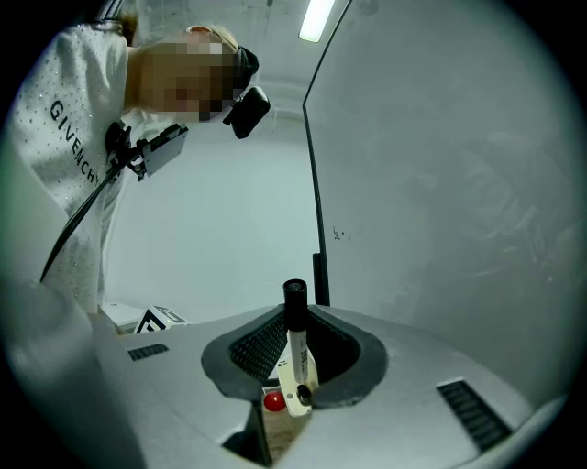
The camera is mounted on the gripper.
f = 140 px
Which is farther out, pixel [337, 209] or pixel [398, 168]? Answer in a sentence.
Answer: I think pixel [337, 209].
How much distance separates the camera from the marker at [293, 349] (mm)? Tell me briefly.
Answer: Approximately 106 mm.
Let me check the distance from pixel [329, 191] to pixel [299, 209]. In mm, please. Tell me briefly.
Answer: Roughly 1325 mm.
